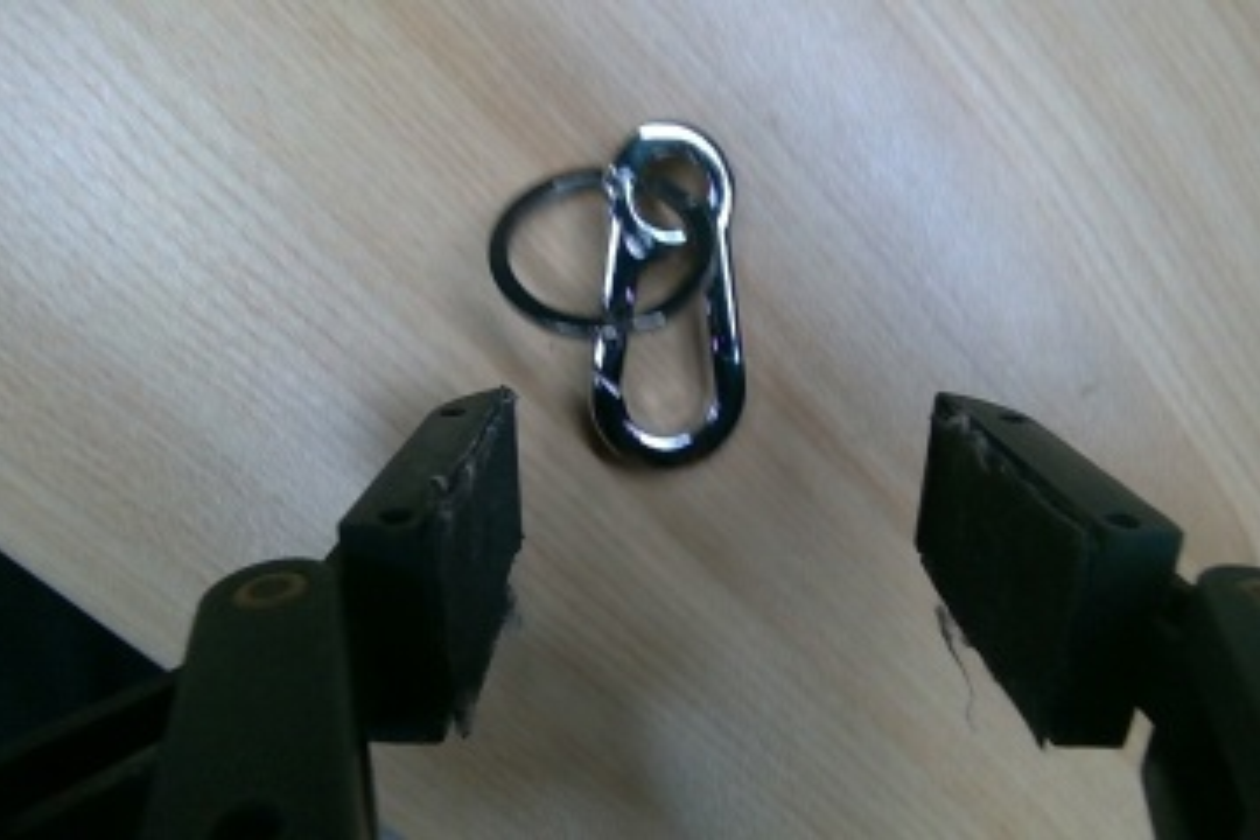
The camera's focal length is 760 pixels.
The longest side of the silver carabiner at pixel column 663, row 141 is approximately 0.049 meters.
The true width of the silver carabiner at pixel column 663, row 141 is 0.019 meters.
